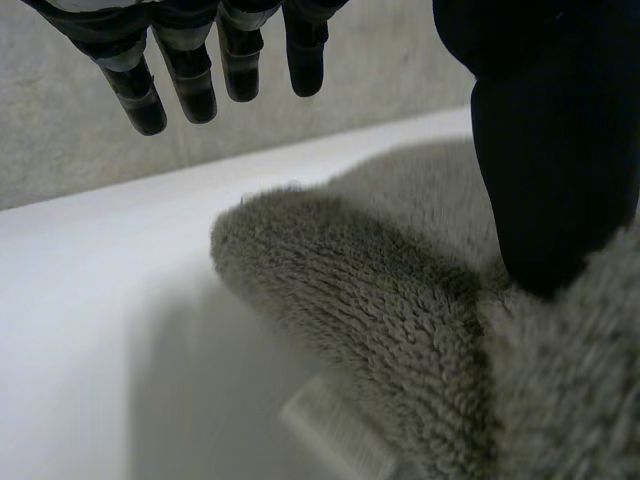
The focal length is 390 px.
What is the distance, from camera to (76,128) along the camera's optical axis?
1.667 feet

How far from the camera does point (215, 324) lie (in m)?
0.29

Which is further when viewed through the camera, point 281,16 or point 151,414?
point 281,16

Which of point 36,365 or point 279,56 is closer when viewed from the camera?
point 36,365

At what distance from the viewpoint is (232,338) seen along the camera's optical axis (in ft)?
0.91

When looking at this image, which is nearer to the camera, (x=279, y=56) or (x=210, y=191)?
(x=210, y=191)

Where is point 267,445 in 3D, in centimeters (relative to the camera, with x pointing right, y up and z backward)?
(-2.9, -11.0, -21.2)

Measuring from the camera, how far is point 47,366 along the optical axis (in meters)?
0.26

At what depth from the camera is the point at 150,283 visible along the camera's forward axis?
1.074 ft

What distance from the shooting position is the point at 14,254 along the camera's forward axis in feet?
1.22

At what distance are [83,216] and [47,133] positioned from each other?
0.14m

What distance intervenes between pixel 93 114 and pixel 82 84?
0.04 meters

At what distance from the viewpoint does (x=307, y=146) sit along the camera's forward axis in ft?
2.05

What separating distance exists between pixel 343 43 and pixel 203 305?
51.1cm

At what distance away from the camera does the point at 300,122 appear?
0.64m

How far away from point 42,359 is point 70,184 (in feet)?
1.13

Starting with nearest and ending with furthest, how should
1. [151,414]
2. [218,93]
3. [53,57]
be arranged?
[151,414], [53,57], [218,93]

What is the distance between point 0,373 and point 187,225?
0.652ft

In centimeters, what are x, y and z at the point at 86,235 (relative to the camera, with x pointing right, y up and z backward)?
(-23.9, 0.8, -39.7)

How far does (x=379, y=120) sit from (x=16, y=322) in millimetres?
605

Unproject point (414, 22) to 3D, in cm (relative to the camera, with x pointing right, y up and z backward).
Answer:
(16.3, 38.4, -67.8)

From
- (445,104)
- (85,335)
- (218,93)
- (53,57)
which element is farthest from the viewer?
(445,104)

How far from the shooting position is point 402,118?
72.7cm
